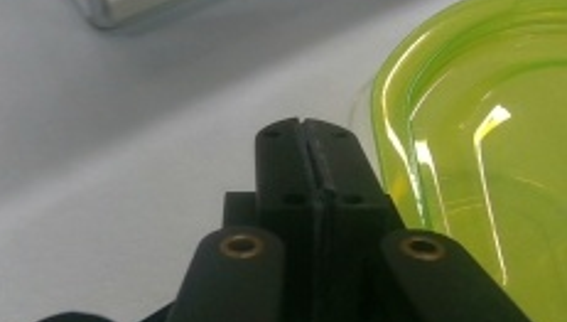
viewer distance to pixel (109, 57): 17.3 centimetres
pixel (79, 197)–the rack at (101, 1) distance: 6.6 centimetres
further back: the rack at (101, 1) or pixel (79, 197): the rack at (101, 1)
depth of pixel (141, 65): 17.4 centimetres
lens-to-pixel (185, 158) distance: 15.9 centimetres
depth of pixel (79, 256): 14.0 centimetres
pixel (180, 67) range from camera: 17.5 centimetres
